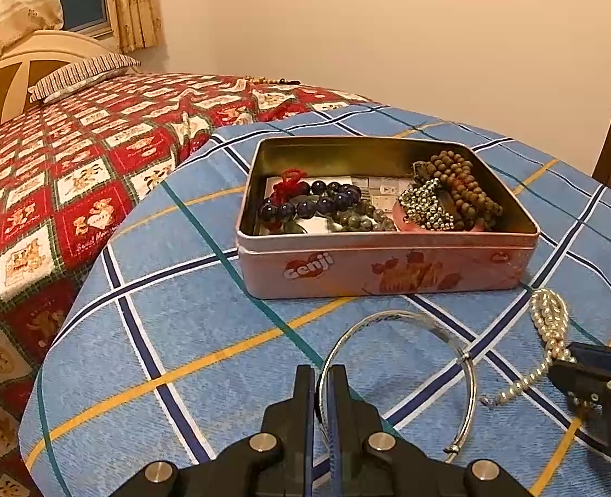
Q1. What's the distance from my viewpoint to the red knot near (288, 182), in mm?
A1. 250 millimetres

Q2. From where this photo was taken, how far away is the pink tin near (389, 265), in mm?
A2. 191 millimetres

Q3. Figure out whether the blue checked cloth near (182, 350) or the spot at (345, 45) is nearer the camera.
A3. the blue checked cloth near (182, 350)

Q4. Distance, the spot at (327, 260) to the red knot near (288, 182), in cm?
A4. 8.8 centimetres

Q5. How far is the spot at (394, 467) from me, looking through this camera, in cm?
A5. 6.4 centimetres

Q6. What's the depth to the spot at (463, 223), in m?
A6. 0.250 metres

